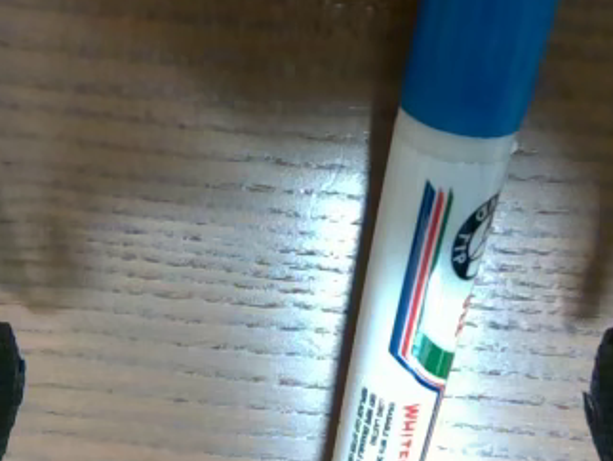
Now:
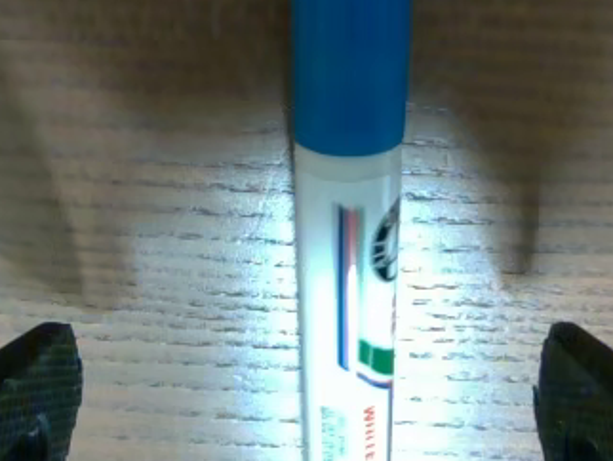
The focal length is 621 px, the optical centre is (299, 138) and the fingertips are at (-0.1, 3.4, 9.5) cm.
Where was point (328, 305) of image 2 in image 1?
[393, 292]
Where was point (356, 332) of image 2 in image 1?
[418, 325]
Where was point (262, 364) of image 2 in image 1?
[299, 354]
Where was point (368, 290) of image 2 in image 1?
[440, 284]
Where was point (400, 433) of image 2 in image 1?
[443, 435]
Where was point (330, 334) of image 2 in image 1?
[388, 323]
